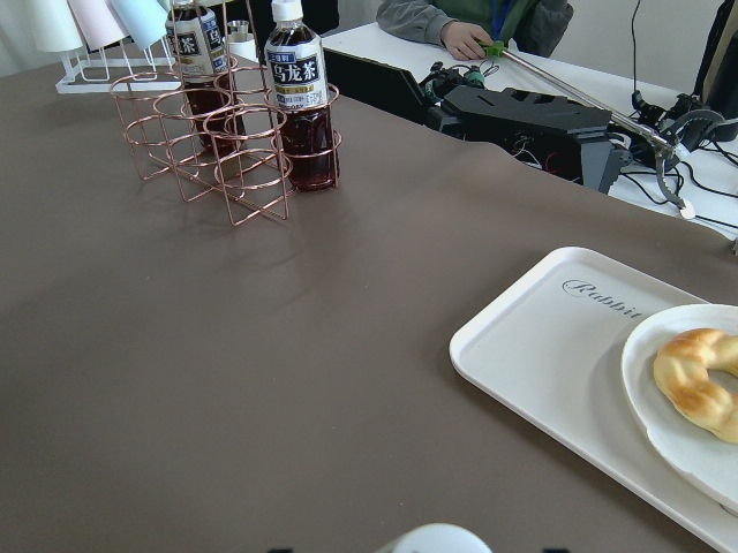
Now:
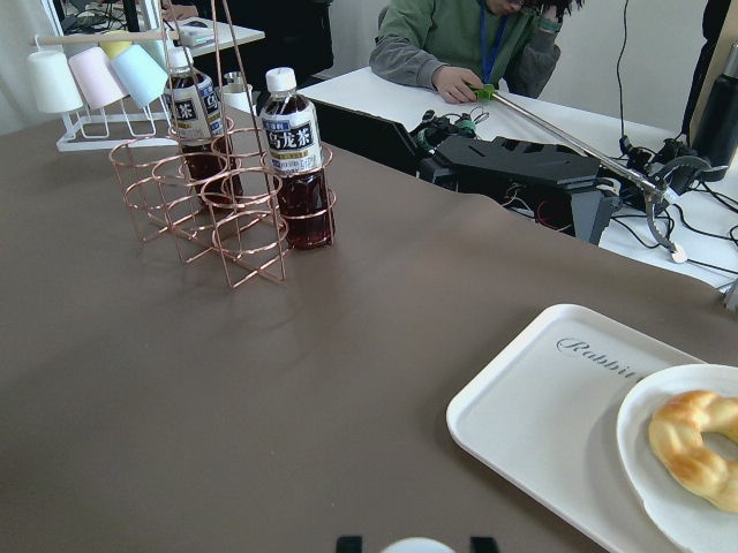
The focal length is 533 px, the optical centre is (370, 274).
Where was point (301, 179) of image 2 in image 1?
[306, 115]
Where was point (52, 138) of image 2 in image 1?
[51, 81]
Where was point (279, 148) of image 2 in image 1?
[284, 81]
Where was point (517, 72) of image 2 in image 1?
[528, 31]
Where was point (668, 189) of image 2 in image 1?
[679, 145]
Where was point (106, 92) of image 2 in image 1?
[106, 31]
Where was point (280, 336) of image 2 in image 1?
[283, 273]
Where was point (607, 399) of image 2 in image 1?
[611, 337]
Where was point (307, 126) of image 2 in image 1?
[313, 59]
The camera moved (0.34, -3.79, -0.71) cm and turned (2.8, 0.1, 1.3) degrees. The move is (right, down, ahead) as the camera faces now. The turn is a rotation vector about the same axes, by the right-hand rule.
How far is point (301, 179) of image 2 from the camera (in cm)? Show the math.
Same point in image 1: (306, 115)
Lens distortion: small
With the camera's turn undone = (306, 115) rotated by (-2.8, -0.1, -1.3) degrees = (303, 144)
Shift in y = 144 - 179 = -35 px
Pixels from centre = 144 - 274 = -130 px
Depth = (focal length · move down - pixels from centre · move ahead) / shift = (533 · (-3.79) - (-130) · (-0.71)) / (-35) = (-2020.07 - 92.3) / (-35) = -2112.37 / (-35) = 60.4 cm
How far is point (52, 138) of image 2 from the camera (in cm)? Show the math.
Same point in image 1: (51, 81)
Lens distortion: small
With the camera's turn undone = (51, 81) rotated by (-2.8, -0.1, -1.3) degrees = (51, 117)
Shift in y = 117 - 138 = -21 px
Pixels from centre = 117 - 274 = -157 px
Depth = (focal length · move down - pixels from centre · move ahead) / shift = (533 · (-3.79) - (-157) · (-0.71)) / (-21) = (-2020.07 - 111.47) / (-21) = -2131.54 / (-21) = 101.5 cm
